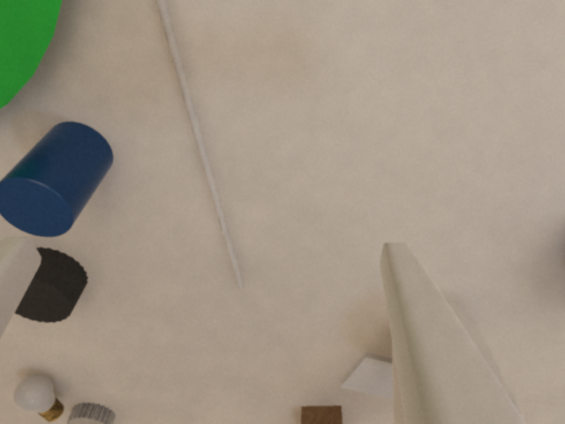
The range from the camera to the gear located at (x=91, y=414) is 39.2 cm.
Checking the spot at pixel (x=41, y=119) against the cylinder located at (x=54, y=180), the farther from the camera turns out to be the spot at pixel (x=41, y=119).
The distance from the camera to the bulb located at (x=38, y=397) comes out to 35.2 cm.
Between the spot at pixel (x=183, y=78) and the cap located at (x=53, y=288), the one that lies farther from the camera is the cap located at (x=53, y=288).
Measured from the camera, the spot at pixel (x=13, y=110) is 21.2 cm away.
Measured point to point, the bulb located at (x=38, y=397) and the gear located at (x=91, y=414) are 5.8 cm apart.
